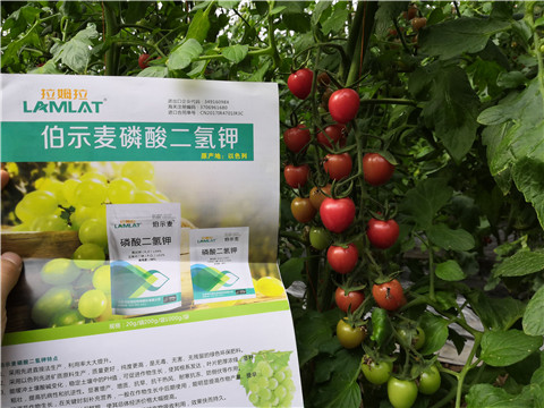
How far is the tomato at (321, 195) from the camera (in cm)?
42.5
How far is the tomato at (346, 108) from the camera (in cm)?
38.5
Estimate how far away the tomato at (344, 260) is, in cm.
39.0
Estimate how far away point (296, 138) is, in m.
0.421
